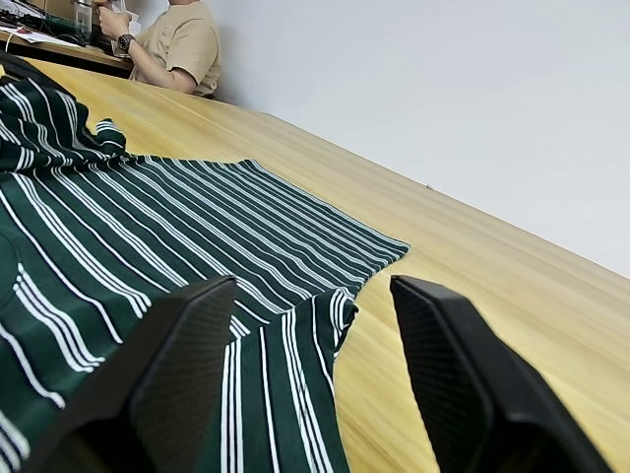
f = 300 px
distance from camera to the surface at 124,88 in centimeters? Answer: about 66.4 centimetres
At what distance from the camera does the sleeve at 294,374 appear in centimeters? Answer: about 17.0 centimetres
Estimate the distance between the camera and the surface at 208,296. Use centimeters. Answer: about 8.1 centimetres
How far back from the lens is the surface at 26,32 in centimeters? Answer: about 92.0 centimetres
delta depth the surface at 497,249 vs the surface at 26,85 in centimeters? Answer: about 24.5 centimetres
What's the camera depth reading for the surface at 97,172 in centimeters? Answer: about 29.8 centimetres
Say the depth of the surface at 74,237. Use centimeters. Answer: about 20.9 centimetres
